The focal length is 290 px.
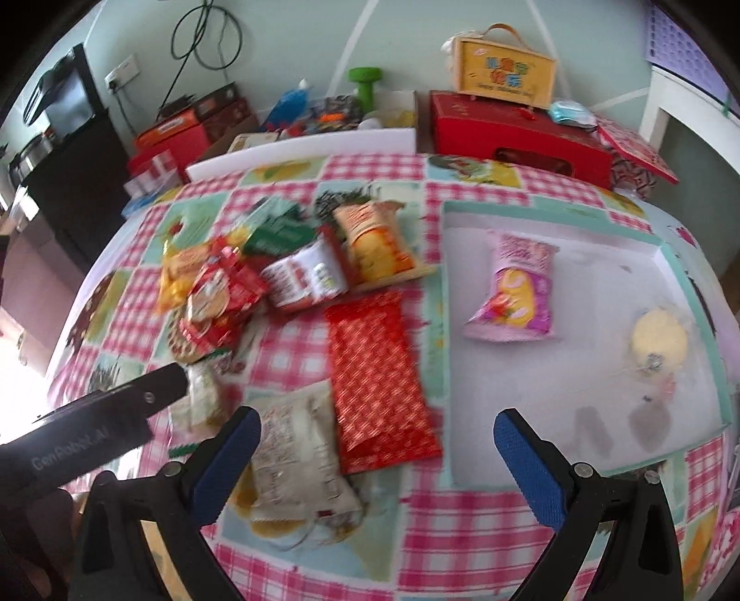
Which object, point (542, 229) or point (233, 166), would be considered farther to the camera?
point (233, 166)

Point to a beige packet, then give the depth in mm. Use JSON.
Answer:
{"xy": [295, 456], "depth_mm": 148}

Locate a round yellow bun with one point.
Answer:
(658, 340)

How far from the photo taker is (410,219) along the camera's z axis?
27.1 cm

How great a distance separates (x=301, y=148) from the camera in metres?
0.357

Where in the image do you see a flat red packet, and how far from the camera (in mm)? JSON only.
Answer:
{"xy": [377, 370], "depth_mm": 181}

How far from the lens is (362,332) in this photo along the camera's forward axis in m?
0.197

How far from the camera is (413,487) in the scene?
0.151 metres

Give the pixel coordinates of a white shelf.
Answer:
(693, 120)

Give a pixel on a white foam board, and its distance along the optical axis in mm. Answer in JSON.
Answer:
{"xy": [300, 148], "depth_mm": 356}

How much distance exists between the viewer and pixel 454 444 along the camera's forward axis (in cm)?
15.9

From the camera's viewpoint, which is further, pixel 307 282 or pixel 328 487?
pixel 307 282

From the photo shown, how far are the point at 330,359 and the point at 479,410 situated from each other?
10.4 centimetres

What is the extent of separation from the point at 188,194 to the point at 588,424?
550mm

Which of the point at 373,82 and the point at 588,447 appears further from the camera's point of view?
the point at 373,82

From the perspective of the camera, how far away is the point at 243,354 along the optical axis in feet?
0.683

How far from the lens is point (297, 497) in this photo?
0.139m

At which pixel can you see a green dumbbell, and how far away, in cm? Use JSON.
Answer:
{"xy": [365, 82], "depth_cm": 44.1}

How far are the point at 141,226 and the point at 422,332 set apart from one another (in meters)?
0.467

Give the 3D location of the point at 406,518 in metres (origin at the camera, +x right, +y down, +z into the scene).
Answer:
(0.018, 0.114, 0.140)

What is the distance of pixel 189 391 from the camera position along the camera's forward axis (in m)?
0.172

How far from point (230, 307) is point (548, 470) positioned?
0.213 metres

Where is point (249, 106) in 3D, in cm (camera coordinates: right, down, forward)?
(-33.0, -58.0, 52.8)
